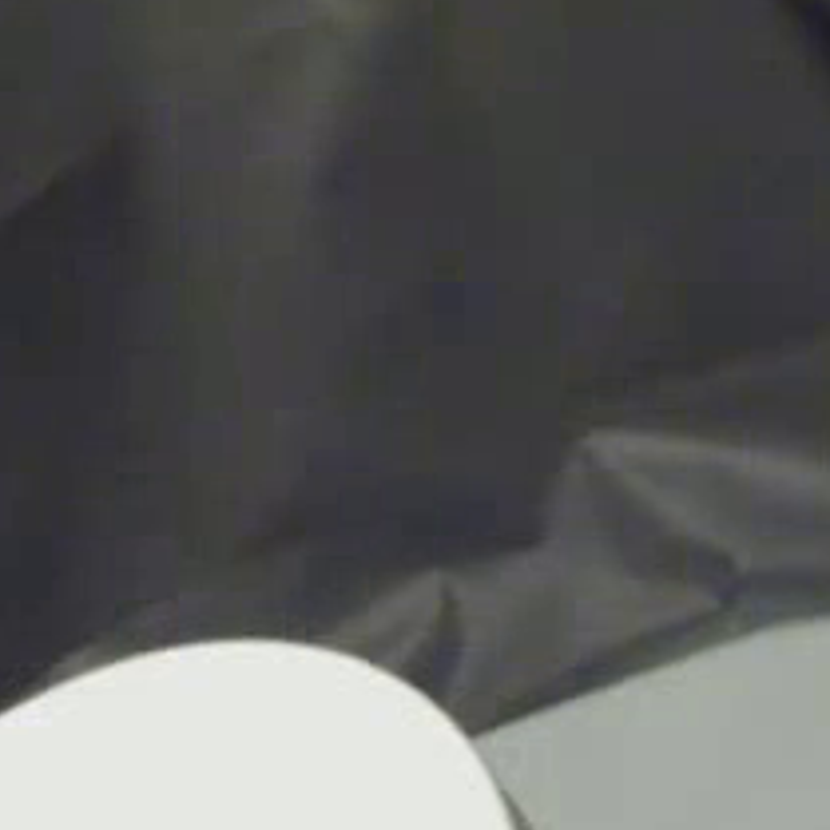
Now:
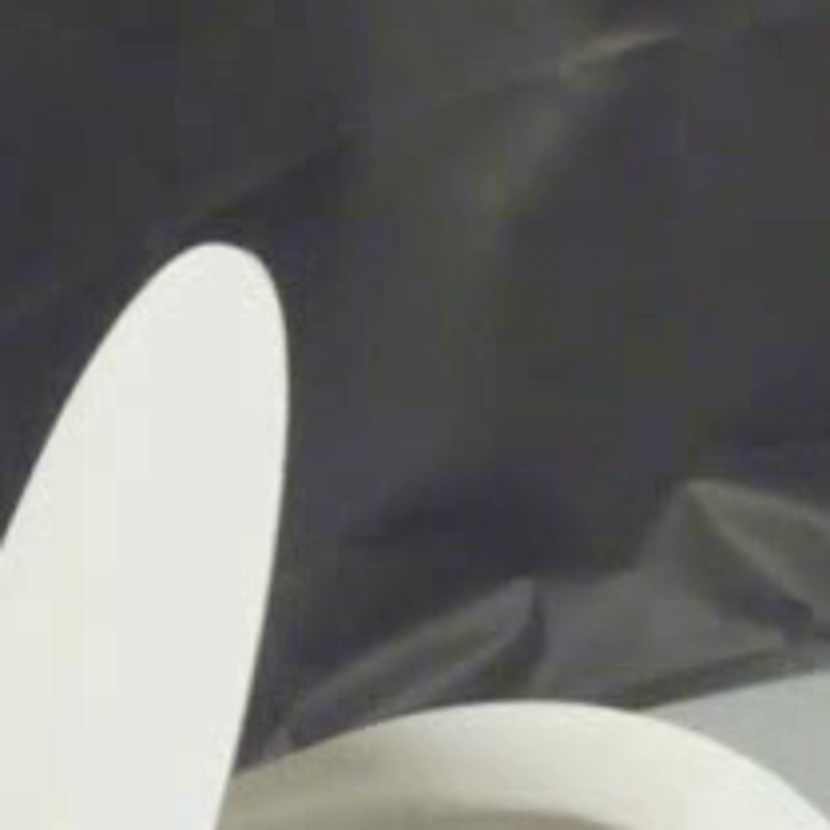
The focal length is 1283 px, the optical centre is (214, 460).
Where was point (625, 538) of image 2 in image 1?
[527, 508]
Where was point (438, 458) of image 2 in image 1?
[308, 449]
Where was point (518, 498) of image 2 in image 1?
[392, 480]
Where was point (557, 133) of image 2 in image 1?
[329, 75]
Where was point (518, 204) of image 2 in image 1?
[306, 160]
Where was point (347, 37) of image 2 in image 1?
[79, 15]
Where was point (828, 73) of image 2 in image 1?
out of view
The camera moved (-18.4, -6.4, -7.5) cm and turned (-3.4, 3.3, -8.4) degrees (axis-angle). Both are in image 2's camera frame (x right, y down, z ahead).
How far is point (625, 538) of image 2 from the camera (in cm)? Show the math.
Match in image 1: (527, 508)
Lens distortion: too large to triangulate
Depth: about 112.0 cm
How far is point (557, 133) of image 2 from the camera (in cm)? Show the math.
Match in image 1: (329, 75)
Lens distortion: too large to triangulate
Depth: about 93.1 cm
